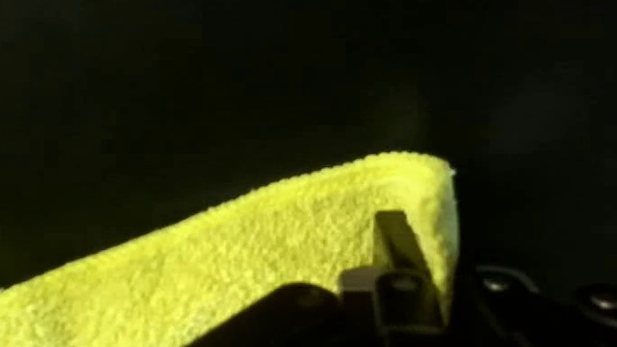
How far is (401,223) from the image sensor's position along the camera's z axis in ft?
0.51

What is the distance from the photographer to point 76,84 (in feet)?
0.54

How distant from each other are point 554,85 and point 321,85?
0.185 ft

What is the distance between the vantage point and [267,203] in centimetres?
16.4

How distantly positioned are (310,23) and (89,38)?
0.177 ft

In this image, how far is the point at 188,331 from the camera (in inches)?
6.75

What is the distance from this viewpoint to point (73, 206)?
178 mm

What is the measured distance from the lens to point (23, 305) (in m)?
0.17

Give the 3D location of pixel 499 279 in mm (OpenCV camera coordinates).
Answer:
(37, 21, 131)

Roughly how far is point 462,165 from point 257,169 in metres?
0.05

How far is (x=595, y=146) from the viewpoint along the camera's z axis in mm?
168

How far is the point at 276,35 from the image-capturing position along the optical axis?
159 mm

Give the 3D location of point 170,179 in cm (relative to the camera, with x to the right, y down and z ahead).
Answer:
(-3.7, 0.2, 17.5)

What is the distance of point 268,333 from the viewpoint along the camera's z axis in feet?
0.36

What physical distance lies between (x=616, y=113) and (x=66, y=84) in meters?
0.14

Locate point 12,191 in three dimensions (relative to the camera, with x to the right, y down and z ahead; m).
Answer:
(-0.080, 0.005, 0.177)

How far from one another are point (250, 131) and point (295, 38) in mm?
27

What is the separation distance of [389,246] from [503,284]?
0.092ft
